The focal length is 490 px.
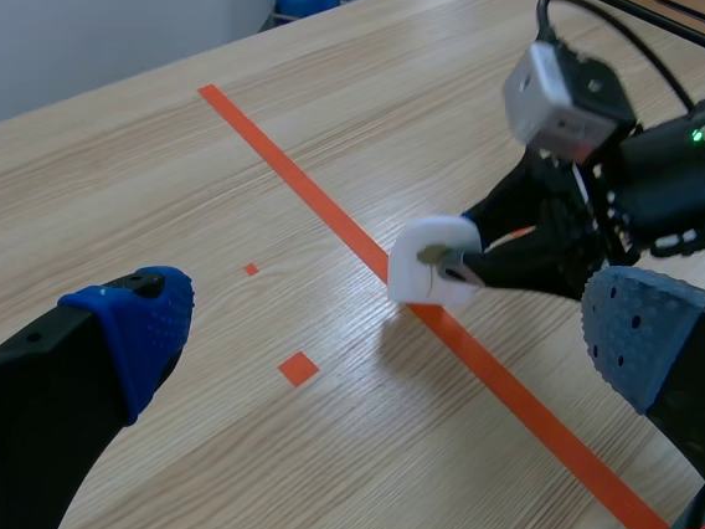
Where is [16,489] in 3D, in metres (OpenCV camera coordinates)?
(-0.046, 0.031, 0.066)

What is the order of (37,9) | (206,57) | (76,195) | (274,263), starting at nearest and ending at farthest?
(274,263) → (76,195) → (206,57) → (37,9)

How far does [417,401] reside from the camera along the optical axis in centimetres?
31.2

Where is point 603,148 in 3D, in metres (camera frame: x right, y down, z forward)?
(0.118, -0.054, 0.228)

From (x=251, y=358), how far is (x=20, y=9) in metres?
0.88

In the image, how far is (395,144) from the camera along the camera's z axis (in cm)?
46.4

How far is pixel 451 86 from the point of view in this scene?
528 millimetres

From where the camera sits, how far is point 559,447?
0.30 m

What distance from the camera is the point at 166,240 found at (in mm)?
384

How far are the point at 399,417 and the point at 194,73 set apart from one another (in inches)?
16.65

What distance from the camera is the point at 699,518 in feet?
0.90

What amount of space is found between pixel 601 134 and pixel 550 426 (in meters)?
0.18

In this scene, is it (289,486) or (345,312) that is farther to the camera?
(345,312)

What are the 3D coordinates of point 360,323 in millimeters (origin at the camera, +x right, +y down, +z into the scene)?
(6, 42, 345)

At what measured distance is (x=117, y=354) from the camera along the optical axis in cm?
8.8

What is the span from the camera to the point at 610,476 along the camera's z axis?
11.32 inches

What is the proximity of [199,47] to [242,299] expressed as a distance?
128.8 centimetres

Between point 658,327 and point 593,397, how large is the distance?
26.1 cm

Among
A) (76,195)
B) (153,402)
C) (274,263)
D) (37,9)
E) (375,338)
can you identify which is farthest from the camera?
(37,9)

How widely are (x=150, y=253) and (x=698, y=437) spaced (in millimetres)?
365

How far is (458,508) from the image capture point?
27.5cm

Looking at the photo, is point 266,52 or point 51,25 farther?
point 51,25

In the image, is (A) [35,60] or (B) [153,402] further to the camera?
(A) [35,60]
